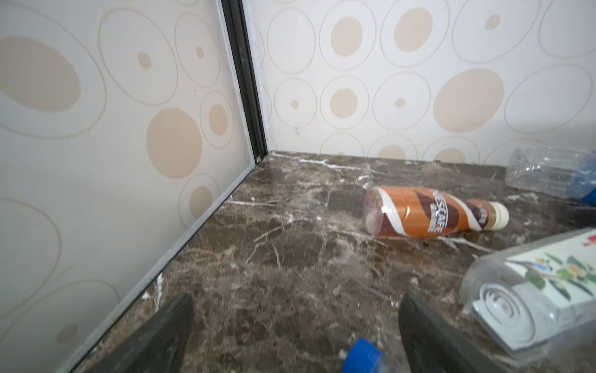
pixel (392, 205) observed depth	23.1 cm
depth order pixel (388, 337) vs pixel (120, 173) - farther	pixel (120, 173)
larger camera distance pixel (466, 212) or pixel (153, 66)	pixel (153, 66)
